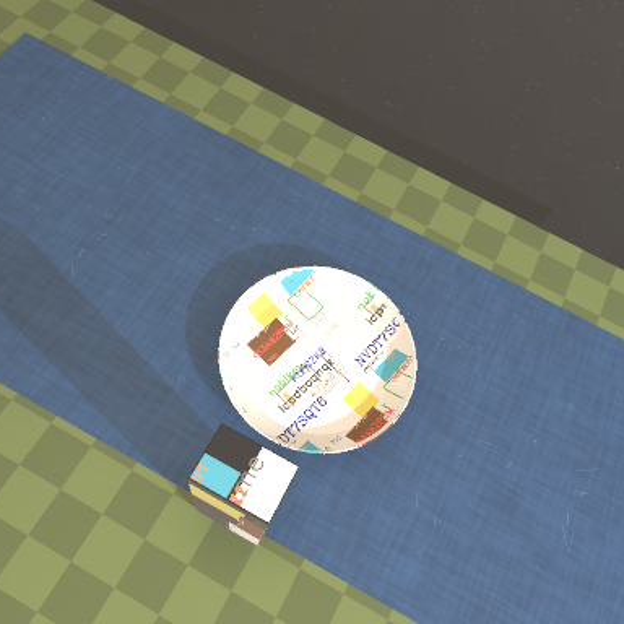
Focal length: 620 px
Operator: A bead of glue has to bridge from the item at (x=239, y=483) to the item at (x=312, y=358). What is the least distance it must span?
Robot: 2.7 cm
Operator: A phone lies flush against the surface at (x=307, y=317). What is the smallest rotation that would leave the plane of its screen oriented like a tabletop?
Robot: 0°
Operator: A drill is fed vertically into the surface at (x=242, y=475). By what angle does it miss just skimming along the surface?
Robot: 90°
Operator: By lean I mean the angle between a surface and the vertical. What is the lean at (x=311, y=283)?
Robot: 54°
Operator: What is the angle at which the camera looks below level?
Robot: 64°
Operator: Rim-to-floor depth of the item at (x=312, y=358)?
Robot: 1.2 cm
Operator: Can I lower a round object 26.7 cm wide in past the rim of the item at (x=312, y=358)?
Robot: no
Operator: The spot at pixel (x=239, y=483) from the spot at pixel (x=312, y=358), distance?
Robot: 15.6 cm
